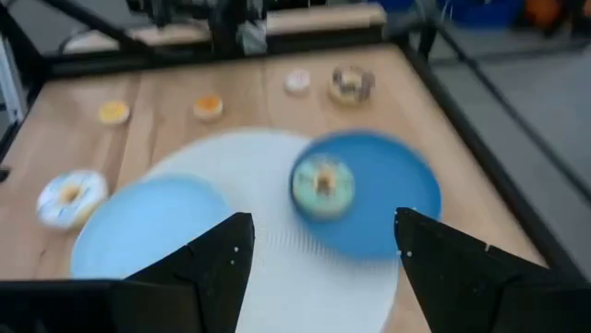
Best lateral move for the gripper to line up with the white-frosted donut near (75, 193): left.
In this image, the closer of the teal donut near (323, 181) and the plate near (167, 208) to the gripper's fingertips is the teal donut.
